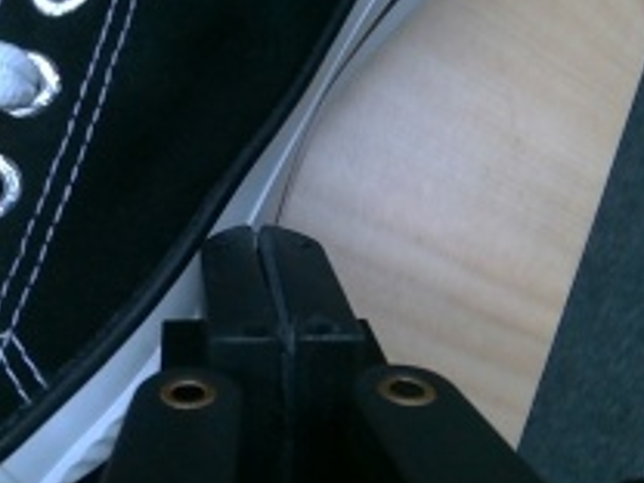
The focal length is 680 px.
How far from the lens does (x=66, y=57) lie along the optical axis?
10.6 cm

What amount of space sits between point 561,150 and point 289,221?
0.276 feet

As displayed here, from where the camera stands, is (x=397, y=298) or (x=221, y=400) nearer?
(x=221, y=400)

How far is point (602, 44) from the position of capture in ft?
0.719

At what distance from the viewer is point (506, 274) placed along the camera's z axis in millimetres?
196

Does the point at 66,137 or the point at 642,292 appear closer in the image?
the point at 66,137

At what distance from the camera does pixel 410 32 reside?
202 millimetres

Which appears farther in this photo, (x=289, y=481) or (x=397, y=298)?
(x=397, y=298)

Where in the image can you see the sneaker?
[165,63]

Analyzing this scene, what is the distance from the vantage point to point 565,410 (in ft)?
3.079

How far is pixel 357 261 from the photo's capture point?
0.606 ft

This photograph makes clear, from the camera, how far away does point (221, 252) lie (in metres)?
0.110

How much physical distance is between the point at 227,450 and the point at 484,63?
0.170 m

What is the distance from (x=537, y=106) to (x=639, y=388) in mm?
868

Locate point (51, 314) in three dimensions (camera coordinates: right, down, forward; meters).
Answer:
(-0.042, 0.011, 0.100)

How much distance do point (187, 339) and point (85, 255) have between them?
0.027 metres

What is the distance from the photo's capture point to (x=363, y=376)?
3.03 inches

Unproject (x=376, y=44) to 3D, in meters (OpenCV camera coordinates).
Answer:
(0.013, -0.049, 0.173)
